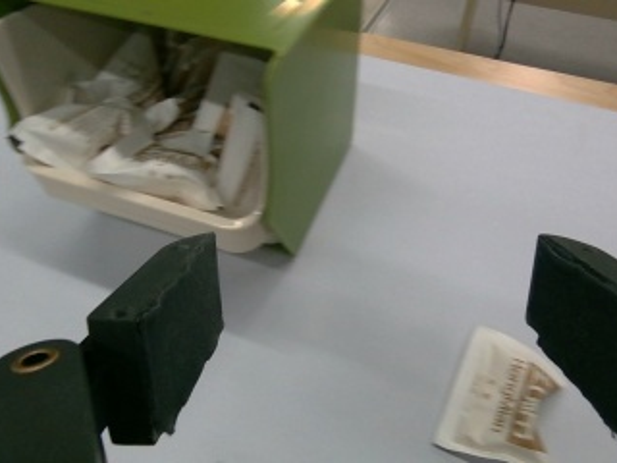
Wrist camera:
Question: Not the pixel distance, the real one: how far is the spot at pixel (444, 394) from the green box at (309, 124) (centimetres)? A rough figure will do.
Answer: approximately 15 cm

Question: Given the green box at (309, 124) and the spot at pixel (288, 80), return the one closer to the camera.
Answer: the spot at pixel (288, 80)

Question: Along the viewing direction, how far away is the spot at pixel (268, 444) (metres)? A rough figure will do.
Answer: approximately 0.19 m

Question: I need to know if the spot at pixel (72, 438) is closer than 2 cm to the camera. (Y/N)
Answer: N

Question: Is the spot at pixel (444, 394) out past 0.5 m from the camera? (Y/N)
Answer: N

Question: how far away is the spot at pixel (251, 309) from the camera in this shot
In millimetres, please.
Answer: approximately 232 mm

